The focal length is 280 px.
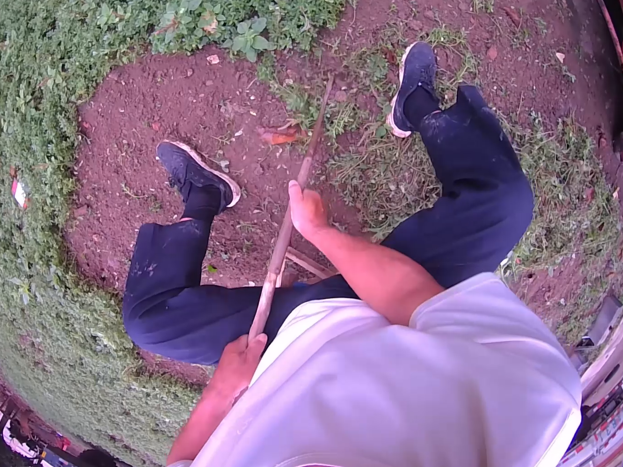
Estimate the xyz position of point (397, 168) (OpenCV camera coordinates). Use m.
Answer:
(0.244, -0.176, 0.741)

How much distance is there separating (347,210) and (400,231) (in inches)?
13.31

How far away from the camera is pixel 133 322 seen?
405 millimetres

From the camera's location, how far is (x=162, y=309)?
444 millimetres

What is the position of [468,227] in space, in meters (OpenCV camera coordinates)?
(0.221, -0.005, 0.349)

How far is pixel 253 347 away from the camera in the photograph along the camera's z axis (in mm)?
442

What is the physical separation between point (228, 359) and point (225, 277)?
0.519 m

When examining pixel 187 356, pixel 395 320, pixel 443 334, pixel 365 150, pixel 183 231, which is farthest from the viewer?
pixel 365 150

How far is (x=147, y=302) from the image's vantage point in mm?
428

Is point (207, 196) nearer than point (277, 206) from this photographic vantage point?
Yes

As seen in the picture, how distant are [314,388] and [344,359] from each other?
4.0 centimetres

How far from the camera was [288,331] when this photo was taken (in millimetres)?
417

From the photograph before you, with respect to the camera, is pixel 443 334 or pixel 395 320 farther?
pixel 395 320

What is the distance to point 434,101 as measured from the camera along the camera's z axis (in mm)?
569

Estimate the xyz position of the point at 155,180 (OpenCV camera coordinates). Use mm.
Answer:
(-472, -160, 750)

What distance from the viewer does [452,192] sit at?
0.391 meters

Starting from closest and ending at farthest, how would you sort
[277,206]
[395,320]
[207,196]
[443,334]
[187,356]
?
[443,334]
[395,320]
[187,356]
[207,196]
[277,206]

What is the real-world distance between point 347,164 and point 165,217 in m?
0.575

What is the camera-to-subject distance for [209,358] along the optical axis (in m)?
0.468

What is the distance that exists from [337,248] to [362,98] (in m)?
0.417

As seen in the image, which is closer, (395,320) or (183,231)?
(395,320)

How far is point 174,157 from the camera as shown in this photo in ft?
2.112

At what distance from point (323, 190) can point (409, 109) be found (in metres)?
0.330
